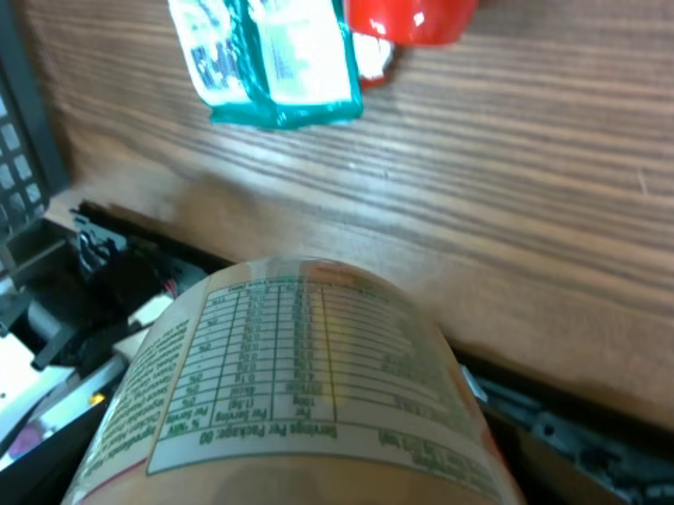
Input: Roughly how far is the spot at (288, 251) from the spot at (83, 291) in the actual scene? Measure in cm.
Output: They're about 19.4 centimetres apart.
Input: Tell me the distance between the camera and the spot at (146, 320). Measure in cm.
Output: 44.8 centimetres, roughly.
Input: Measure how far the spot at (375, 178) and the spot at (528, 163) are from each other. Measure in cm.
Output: About 9.6 centimetres apart.
